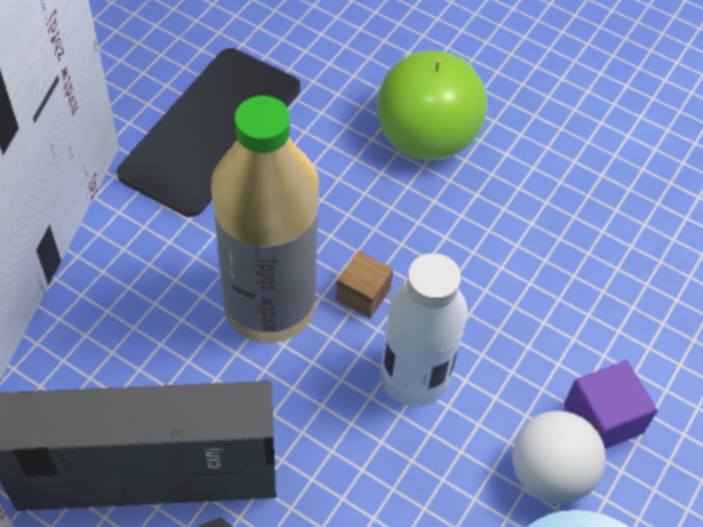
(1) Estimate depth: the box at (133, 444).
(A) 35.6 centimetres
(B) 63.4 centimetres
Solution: B
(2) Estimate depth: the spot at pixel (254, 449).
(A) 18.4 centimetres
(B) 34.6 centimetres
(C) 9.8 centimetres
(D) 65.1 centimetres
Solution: D
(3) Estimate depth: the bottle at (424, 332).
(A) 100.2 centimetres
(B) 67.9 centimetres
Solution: B
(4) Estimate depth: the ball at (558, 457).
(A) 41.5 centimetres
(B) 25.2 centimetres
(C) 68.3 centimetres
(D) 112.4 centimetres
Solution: C
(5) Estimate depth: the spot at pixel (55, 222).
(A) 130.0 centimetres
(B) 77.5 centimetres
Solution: B
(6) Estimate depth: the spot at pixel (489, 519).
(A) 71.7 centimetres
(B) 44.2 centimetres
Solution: A
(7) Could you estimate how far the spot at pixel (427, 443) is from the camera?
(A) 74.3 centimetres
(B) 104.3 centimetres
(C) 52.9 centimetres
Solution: A
